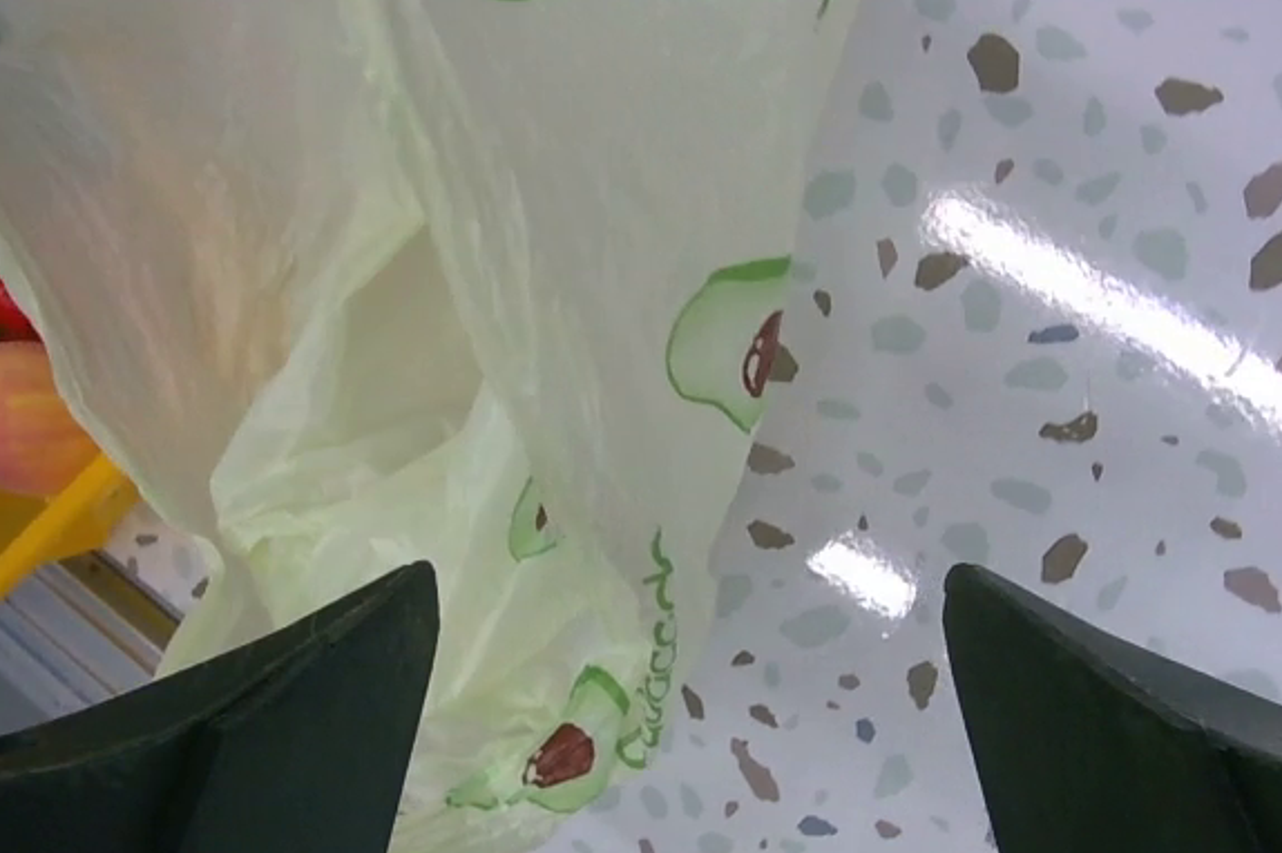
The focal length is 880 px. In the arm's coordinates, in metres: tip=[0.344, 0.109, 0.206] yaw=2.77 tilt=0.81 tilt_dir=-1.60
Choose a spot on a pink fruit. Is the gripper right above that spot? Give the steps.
Pink fruit: at (12, 411)
Spot straight below the gripper: (867, 466)
Gap right in the image ≈ -0.366 m
Gap up in the image ≈ 0.018 m
Image right, in the arm's axes = (cos(yaw), sin(yaw)) = (cos(2.77), sin(2.77)) = (-0.932, 0.363)
Image up, in the arm's axes = (-sin(yaw), cos(yaw)) = (-0.363, -0.932)
Move = gap right × image right + gap up × image up = -0.366 × (-0.932, 0.363) + 0.018 × (-0.363, -0.932) = (0.335, -0.150) m
Goal = tip + move = (0.344, 0.109) + (0.335, -0.150) = (0.679, -0.041) m
Distance to move = √(0.335² + (-0.150)²) = 0.367 m
Lined up (within 0.02 m)? 0.367 ≥ 0.02, so no
